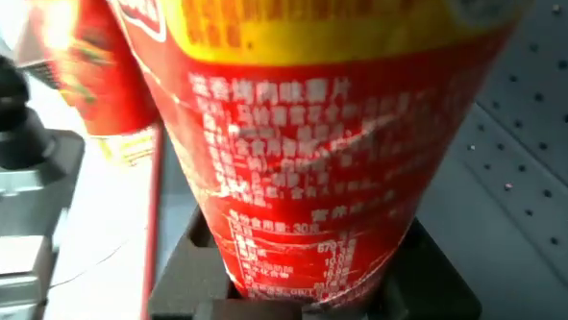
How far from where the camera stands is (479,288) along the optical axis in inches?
9.47

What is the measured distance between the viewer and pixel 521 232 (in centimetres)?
26.8

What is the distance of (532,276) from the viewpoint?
9.68 inches

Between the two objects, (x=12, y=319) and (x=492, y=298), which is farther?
(x=12, y=319)

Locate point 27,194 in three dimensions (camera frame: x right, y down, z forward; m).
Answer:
(-0.365, 0.049, 0.432)

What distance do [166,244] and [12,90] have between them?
0.329 meters

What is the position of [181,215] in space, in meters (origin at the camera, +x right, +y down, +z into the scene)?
(-0.090, 0.049, 0.273)

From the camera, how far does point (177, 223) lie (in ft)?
0.876

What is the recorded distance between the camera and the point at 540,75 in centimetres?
22.3

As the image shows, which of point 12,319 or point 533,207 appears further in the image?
point 12,319

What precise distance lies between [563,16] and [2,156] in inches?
24.00

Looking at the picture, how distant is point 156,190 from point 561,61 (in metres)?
0.326

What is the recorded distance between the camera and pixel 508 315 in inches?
8.99

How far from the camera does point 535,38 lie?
0.221 metres

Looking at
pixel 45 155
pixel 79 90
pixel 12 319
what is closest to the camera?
pixel 79 90

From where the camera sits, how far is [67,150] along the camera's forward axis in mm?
492

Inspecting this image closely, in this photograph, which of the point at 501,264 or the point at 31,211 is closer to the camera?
the point at 501,264

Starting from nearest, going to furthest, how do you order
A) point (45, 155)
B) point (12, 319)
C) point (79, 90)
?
1. point (79, 90)
2. point (12, 319)
3. point (45, 155)

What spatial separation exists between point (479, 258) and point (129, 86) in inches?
11.84

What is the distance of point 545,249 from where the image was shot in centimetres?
25.0

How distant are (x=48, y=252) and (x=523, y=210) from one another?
1.720ft

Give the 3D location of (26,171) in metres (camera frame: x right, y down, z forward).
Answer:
(-0.370, 0.017, 0.436)

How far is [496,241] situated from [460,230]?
28mm
